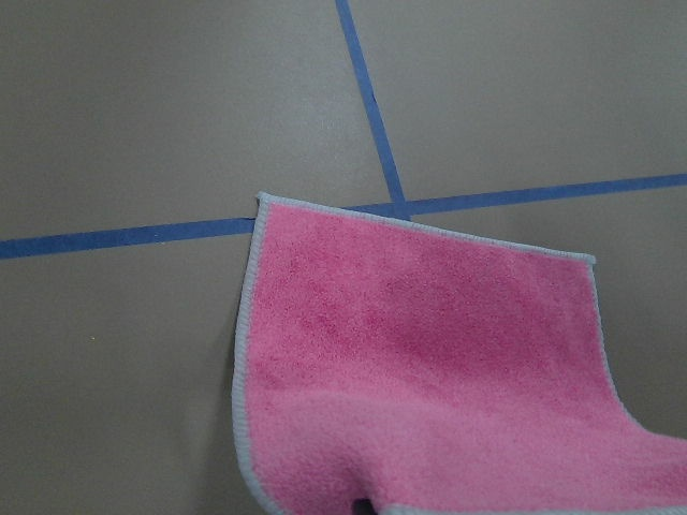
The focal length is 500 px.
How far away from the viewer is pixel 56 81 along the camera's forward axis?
11.51 inches

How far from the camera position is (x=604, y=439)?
11.69 inches

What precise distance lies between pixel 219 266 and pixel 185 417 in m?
0.083

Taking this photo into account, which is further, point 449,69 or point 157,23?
point 449,69

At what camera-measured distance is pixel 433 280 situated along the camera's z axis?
315 mm

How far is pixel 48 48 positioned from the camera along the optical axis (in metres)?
0.297

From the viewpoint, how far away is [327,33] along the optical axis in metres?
0.357

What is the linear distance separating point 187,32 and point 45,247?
0.165 m

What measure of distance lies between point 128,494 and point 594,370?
28.8 cm

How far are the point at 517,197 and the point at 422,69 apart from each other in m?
0.119

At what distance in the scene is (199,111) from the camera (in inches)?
12.26

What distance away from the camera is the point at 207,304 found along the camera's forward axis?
27.7cm

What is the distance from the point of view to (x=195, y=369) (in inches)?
10.44

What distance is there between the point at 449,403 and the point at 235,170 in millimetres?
190

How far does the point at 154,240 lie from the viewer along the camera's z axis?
0.280m

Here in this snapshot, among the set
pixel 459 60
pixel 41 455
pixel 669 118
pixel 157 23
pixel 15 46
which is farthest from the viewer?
pixel 669 118

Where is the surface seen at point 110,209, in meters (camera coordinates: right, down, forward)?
(-0.130, -0.028, 0.278)

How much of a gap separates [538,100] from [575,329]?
18.4cm

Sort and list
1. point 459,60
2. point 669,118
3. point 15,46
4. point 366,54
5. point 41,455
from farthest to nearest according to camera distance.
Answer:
point 669,118 → point 459,60 → point 366,54 → point 15,46 → point 41,455

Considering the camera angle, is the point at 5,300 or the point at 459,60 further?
the point at 459,60

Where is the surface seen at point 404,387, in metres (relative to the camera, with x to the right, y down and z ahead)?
(0.035, 0.074, 0.289)

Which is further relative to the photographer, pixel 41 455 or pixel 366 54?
pixel 366 54

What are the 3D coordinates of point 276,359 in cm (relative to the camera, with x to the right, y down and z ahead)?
(-3.7, 5.6, 27.6)
